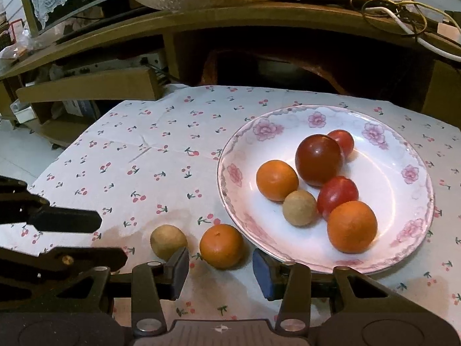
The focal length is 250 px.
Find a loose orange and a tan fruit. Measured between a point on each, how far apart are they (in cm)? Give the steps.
Loose orange: pixel (222, 246), depth ≈ 16.1 cm
Tan fruit: pixel (168, 242), depth ≈ 17.1 cm
Difference across the image ≈ 3.9 cm
Depth difference = 17.1 − 16.1 = 1.0 cm
Distance = √(difference across the image² + depth difference²) = √(3.9² + 1.0²) = 4.0 cm
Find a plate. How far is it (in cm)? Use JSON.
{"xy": [419, 172], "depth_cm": 15.9}
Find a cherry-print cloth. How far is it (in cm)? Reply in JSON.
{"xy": [161, 146], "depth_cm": 27.9}
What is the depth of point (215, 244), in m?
0.16
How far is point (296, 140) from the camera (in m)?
0.24
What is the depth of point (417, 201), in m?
0.15
